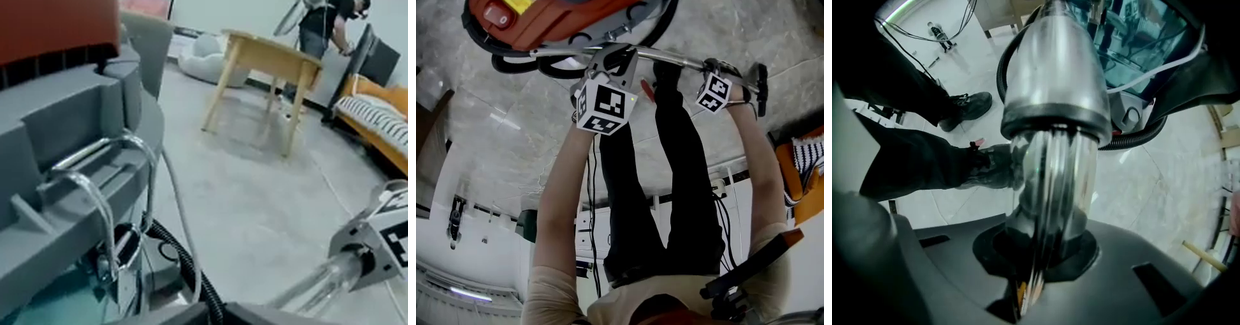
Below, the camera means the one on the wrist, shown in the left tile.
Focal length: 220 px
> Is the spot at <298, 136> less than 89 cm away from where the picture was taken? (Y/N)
N
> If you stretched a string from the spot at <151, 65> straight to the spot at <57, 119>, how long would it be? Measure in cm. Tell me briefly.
The straight-line distance between the spot at <151, 65> and the spot at <57, 119> is 25.0 cm.
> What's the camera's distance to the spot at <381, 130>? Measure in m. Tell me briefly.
The z-distance from the camera to the spot at <381, 130> is 1.222 m.
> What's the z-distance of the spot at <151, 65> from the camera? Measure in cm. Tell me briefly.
Looking through the camera, the spot at <151, 65> is about 28.9 cm away.
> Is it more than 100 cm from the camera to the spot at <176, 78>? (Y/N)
Y
